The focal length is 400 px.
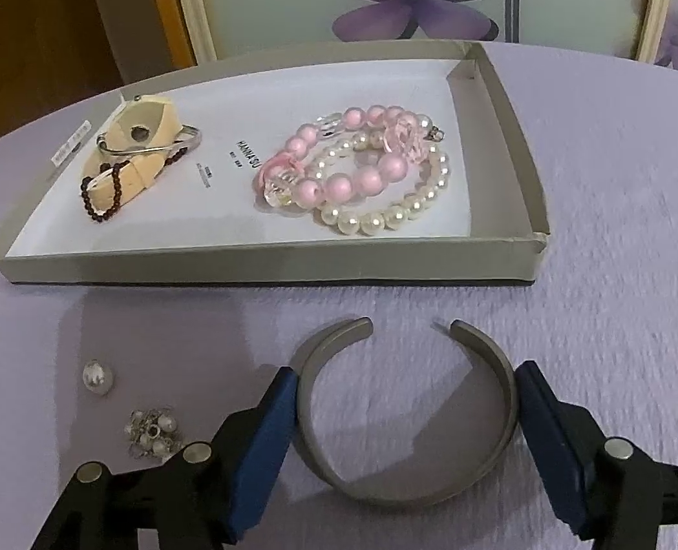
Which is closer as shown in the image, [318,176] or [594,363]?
[594,363]

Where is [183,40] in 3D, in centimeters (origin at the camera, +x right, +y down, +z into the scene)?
(-30.6, -42.2, 60.3)

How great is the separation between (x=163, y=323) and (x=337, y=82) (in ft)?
0.645

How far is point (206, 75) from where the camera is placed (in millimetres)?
273

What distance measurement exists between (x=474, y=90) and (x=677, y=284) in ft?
0.542

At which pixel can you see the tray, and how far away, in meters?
(278, 264), 0.142 meters

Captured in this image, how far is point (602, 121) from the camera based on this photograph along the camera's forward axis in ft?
0.658

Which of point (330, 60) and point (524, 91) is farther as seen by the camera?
point (330, 60)

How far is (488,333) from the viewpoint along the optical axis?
12.9 centimetres

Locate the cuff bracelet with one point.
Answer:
(410, 471)

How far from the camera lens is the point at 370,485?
0.345 ft

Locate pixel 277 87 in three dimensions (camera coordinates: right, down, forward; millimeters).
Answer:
(-49, -135, 266)

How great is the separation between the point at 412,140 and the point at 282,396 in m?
0.131

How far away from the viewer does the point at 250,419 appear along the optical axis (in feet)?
0.294

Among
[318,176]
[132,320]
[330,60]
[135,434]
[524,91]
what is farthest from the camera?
[330,60]

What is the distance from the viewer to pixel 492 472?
10.1 cm

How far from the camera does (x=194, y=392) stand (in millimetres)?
134

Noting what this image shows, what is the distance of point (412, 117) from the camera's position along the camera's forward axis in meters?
0.186

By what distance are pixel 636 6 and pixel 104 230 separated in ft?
2.645
